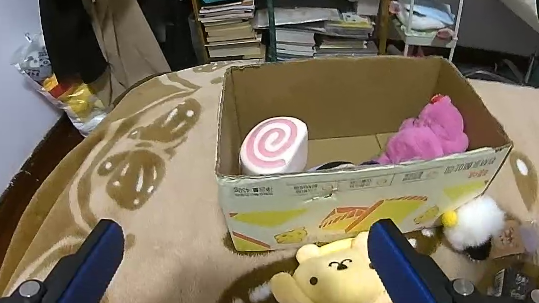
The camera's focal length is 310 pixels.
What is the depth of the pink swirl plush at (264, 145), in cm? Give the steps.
Real size ≈ 6.3 cm
Endpoints: (240, 148), (307, 142)
Apparent size = sqrt((307 - 240)^2 + (148 - 142)^2) = 67 px
Distance = focal length * real size / apparent size = 310 * 6.3 / 67 = 29.1 cm
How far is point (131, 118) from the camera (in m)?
0.485
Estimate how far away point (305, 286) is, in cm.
21.4
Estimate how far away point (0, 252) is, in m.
0.775
